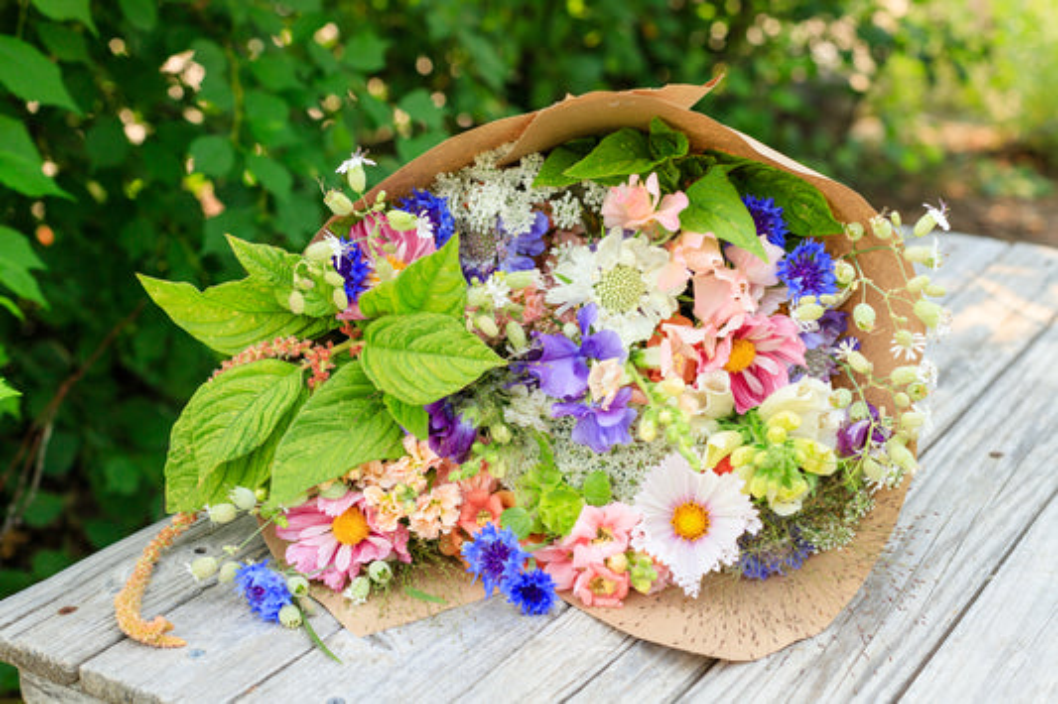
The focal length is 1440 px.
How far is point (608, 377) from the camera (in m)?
0.768
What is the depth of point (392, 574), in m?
0.805
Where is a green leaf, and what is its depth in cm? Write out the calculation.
Pixel: (231, 314)
Edge pixels: (147, 294), (332, 328)
Apparent size = sqrt((332 - 147)^2 + (328 - 294)^2) = 188 px
Actual size ≈ 10.4 cm
Depth = focal length * actual size / apparent size = 1440 * 10.4 / 188 = 79.7 cm
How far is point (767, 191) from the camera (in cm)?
81.6
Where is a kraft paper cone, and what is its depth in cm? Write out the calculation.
Pixel: (721, 599)
Edge pixels: (596, 94), (739, 659)
Apparent size = sqrt((739 - 596)^2 + (659 - 94)^2) = 583 px
Actual size ≈ 32.0 cm
Depth = focal length * actual size / apparent size = 1440 * 32.0 / 583 = 79.0 cm
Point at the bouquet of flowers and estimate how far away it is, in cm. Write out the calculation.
Pixel: (566, 383)
Edge pixels: (173, 431), (941, 324)
Apparent size = sqrt((941 - 173)^2 + (431 - 324)^2) = 775 px
Actual size ≈ 42.7 cm
Depth = focal length * actual size / apparent size = 1440 * 42.7 / 775 = 79.3 cm
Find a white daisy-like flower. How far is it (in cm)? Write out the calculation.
Pixel: (693, 520)
Edge pixels: (667, 457), (711, 570)
Apparent size = sqrt((711 - 667)^2 + (570 - 457)^2) = 121 px
Actual size ≈ 6.6 cm
Depth = focal length * actual size / apparent size = 1440 * 6.6 / 121 = 78.5 cm
